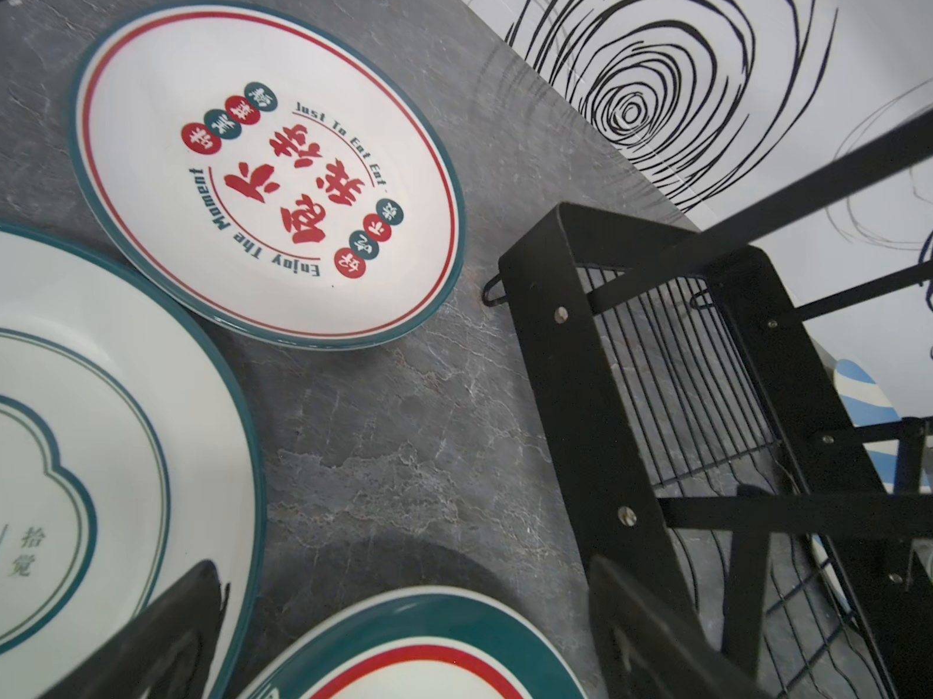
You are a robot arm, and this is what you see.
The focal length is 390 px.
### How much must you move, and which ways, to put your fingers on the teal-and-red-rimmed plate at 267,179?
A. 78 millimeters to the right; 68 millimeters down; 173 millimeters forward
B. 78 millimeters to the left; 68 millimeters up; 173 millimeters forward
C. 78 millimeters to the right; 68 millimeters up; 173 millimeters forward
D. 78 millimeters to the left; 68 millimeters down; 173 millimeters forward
B.

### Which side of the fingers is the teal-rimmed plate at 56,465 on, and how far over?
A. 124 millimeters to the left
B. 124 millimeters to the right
A.

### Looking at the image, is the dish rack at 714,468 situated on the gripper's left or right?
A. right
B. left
A.

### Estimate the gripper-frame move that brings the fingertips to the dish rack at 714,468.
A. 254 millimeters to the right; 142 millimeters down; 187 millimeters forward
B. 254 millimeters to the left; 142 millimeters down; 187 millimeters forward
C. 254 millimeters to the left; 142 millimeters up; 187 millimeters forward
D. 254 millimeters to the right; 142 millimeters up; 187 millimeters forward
A.

